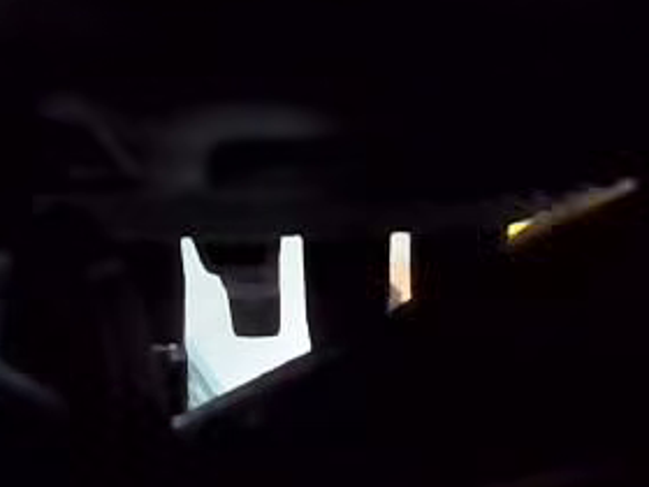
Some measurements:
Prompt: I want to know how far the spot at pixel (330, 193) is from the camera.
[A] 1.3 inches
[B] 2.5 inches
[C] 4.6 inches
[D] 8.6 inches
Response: B

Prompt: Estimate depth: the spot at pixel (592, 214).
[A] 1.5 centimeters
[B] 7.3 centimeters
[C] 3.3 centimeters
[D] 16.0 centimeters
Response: B

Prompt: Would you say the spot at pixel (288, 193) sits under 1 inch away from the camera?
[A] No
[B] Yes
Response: A

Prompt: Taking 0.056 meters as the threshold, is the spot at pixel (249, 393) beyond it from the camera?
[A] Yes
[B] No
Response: A

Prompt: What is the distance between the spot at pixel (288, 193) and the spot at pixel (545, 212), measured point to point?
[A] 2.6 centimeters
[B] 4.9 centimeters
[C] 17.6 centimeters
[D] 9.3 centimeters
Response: A

